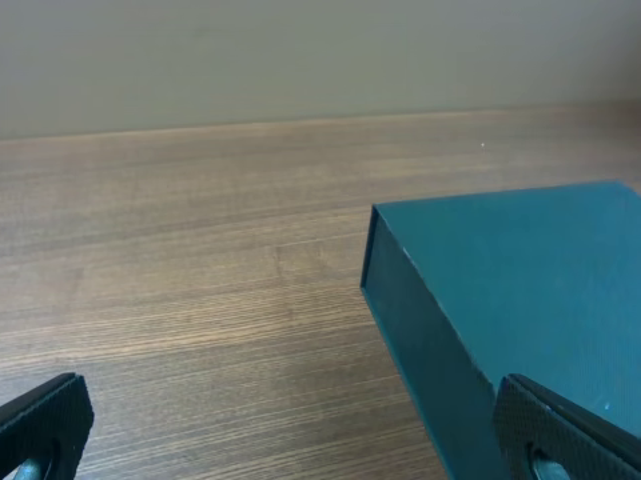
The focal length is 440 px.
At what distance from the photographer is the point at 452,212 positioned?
30.0 centimetres

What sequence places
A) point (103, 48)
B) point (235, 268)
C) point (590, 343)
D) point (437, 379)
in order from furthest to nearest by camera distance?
point (103, 48) → point (235, 268) → point (437, 379) → point (590, 343)

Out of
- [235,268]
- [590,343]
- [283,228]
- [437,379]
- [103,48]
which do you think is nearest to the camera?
[590,343]

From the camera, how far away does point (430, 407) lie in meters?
0.25

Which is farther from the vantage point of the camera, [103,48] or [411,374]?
[103,48]

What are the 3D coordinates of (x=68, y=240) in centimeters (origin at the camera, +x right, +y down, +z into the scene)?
(-22.9, 0.1, 37.9)

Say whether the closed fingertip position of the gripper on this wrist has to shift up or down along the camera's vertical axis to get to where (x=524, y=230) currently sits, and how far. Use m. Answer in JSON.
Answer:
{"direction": "up", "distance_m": 0.040}

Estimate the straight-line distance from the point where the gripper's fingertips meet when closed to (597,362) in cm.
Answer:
17.6

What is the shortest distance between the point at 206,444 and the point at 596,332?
0.705 feet

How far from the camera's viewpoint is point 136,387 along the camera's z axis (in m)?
0.27

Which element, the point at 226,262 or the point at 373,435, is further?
the point at 226,262

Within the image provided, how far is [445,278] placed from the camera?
247 millimetres

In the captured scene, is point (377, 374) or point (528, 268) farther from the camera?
point (377, 374)

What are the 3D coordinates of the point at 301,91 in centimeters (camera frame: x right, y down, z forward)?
(-2.8, -20.7, 60.2)

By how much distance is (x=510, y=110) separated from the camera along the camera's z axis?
2.268 feet

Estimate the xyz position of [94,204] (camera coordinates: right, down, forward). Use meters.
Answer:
(-0.229, -0.036, 0.425)

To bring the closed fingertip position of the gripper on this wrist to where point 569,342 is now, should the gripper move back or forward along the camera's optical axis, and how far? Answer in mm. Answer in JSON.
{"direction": "forward", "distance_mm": 120}

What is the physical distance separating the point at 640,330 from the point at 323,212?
0.899 ft

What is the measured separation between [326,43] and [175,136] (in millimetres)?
233

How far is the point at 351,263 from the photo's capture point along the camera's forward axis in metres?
0.38

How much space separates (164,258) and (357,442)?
220 millimetres

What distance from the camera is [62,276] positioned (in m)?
0.34

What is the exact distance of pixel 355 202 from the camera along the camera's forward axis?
456 mm

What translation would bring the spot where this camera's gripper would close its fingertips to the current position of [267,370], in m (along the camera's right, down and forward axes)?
(-0.029, 0.052, 0.191)

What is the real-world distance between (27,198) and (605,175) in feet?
2.14

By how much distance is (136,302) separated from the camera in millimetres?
325

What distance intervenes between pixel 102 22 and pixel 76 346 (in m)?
0.39
